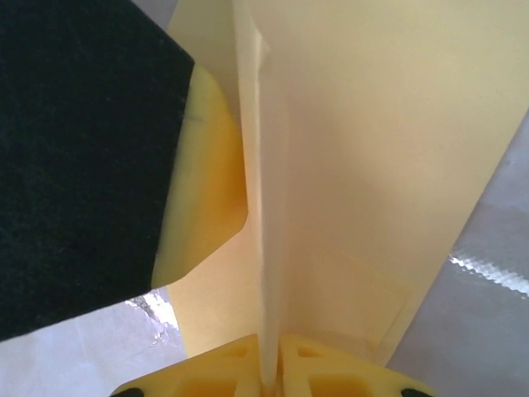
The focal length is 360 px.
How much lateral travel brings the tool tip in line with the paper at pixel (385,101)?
2.8 cm to the right
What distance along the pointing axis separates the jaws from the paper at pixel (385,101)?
2.4 cm
